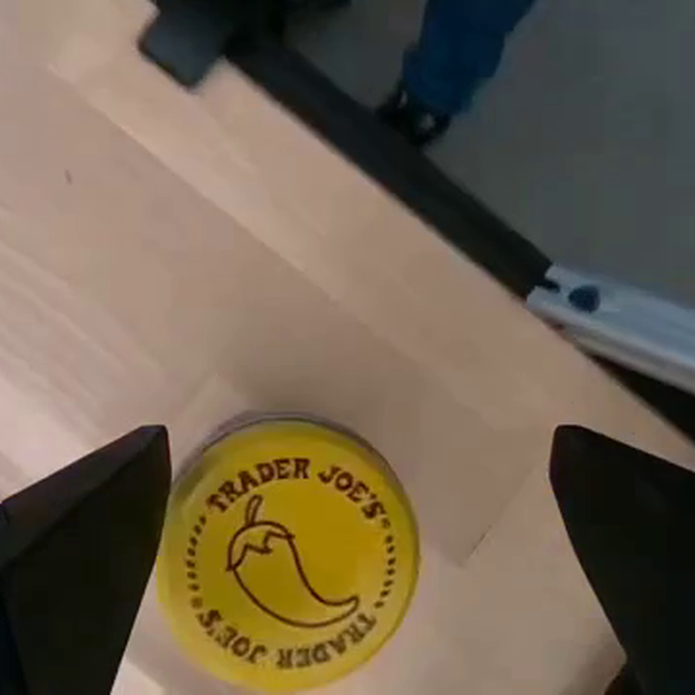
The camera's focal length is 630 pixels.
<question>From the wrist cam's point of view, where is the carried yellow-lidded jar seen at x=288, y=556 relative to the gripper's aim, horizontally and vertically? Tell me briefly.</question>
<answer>Move 12 millimetres left and 16 millimetres down.</answer>
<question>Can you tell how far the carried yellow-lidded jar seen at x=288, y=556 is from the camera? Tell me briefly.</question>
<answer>110 millimetres or so.</answer>
